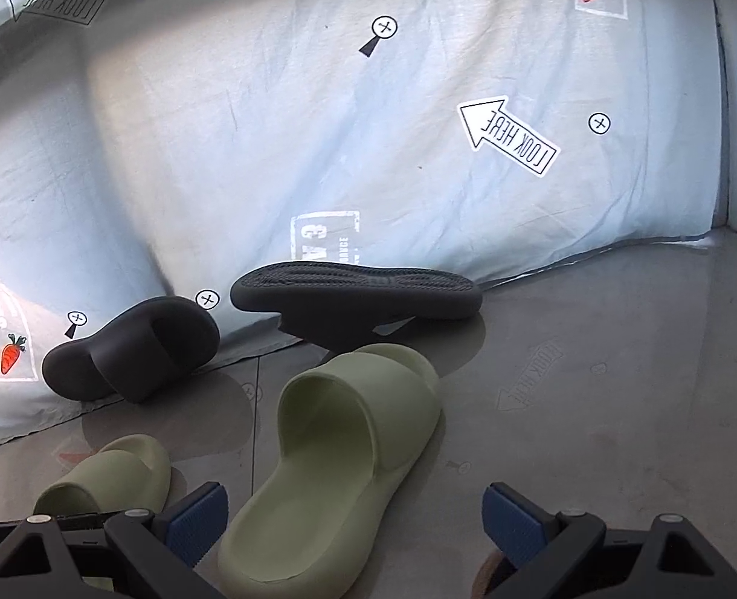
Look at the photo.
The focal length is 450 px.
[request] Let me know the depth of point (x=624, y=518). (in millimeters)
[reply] 233 mm.
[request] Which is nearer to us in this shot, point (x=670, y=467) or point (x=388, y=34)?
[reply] Point (x=670, y=467) is nearer.
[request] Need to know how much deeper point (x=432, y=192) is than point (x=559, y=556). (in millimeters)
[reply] Just about 453 mm.
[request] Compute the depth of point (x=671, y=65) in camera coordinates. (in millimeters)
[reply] Close to 470 mm.
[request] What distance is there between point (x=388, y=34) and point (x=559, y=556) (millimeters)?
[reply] approx 497 mm
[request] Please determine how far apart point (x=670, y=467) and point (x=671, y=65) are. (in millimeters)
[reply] I'd say 546 mm.
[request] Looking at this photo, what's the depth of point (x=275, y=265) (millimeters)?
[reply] It's 506 mm away.
